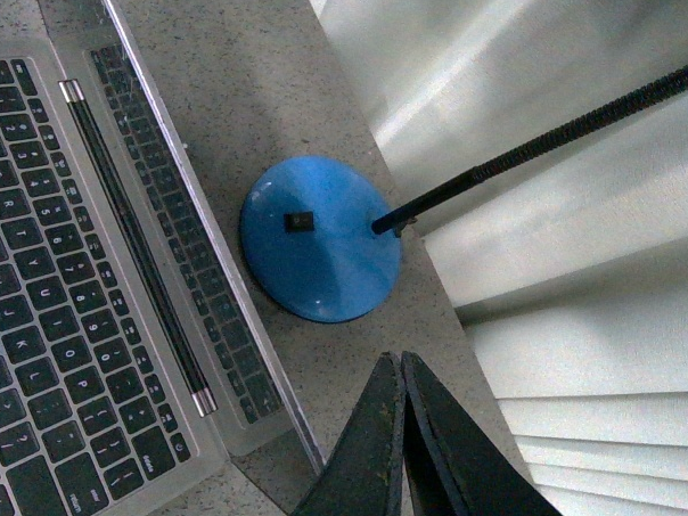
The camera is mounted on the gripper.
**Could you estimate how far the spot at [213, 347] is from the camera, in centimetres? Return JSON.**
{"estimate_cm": 29.9}

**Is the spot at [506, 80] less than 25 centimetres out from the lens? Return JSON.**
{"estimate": false}

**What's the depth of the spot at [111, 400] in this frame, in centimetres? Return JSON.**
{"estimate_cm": 25.7}

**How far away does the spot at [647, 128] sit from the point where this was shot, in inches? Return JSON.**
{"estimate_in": 10.3}

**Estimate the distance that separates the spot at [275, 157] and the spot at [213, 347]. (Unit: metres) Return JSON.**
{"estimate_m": 0.163}

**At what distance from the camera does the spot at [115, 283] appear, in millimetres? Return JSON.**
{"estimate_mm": 277}

